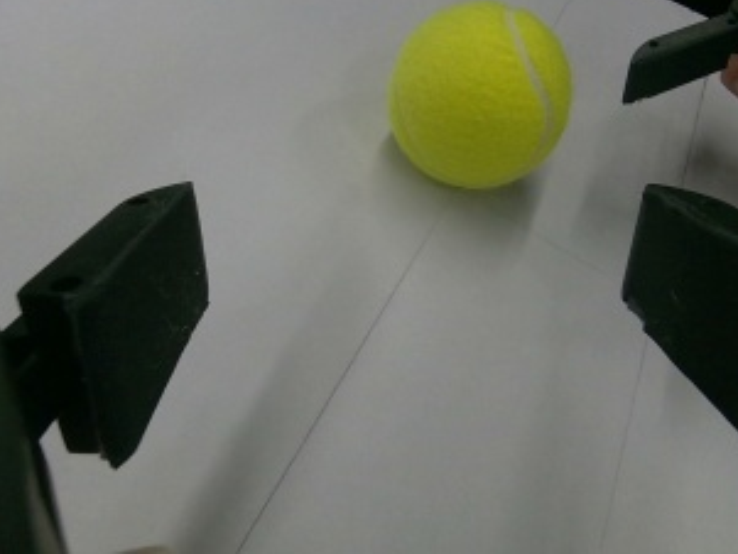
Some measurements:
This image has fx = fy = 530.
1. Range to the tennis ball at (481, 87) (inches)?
Around 6.7 inches.
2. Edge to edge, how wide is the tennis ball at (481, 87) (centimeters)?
I'd say 6.2 centimeters.
